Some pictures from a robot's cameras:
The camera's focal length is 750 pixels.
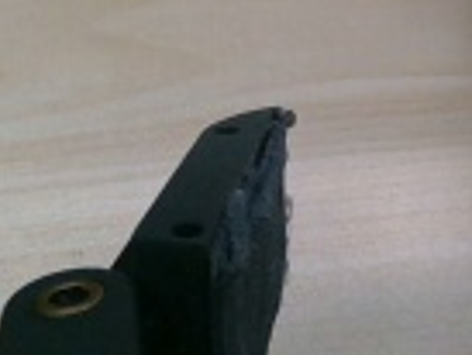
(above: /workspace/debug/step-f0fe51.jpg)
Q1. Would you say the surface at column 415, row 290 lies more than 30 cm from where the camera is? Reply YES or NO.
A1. NO

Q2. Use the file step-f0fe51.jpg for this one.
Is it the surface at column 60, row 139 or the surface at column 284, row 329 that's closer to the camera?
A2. the surface at column 284, row 329

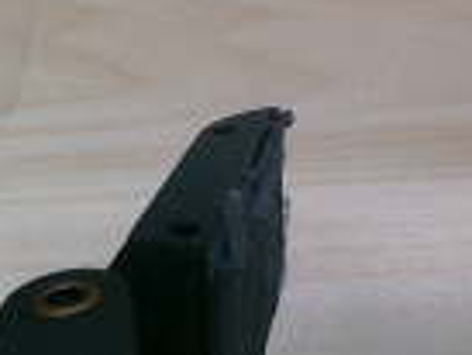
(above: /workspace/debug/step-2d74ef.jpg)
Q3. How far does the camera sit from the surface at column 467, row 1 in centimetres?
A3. 18.2 cm

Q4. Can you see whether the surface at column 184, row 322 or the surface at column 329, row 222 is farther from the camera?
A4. the surface at column 329, row 222

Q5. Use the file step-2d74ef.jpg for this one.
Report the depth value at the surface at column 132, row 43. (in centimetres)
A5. 17.1 cm

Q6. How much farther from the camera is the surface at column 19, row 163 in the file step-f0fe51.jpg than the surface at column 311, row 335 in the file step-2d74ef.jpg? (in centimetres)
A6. 2.2 cm

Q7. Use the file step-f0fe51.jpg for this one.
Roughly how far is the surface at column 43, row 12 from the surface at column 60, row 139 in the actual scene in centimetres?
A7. 3.6 cm

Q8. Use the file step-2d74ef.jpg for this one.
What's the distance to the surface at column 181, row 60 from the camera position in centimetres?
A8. 16.8 cm

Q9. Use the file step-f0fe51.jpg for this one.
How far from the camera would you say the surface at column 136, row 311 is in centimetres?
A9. 7.1 cm

